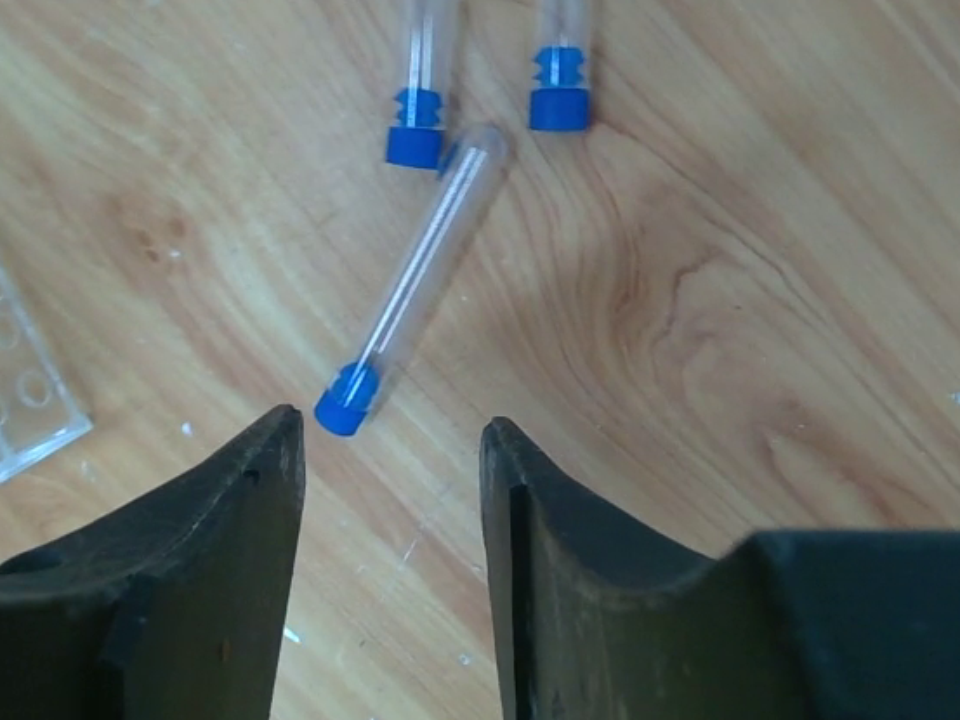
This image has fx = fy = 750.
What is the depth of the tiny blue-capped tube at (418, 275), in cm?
18.4
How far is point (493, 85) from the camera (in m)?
0.170
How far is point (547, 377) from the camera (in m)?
0.186
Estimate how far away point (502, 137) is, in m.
0.171
